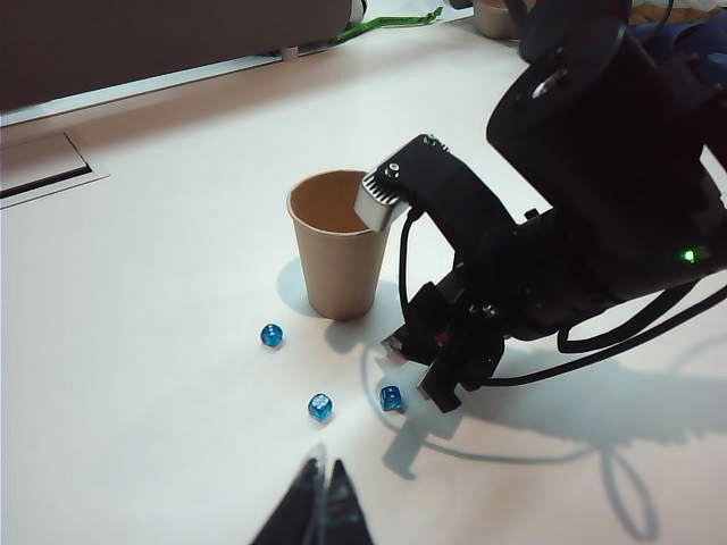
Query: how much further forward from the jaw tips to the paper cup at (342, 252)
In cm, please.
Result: approx. 23.1 cm
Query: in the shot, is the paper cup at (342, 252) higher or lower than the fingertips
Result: higher
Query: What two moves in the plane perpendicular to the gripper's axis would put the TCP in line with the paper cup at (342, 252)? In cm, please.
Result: 1.3 cm to the left and 6.9 cm down
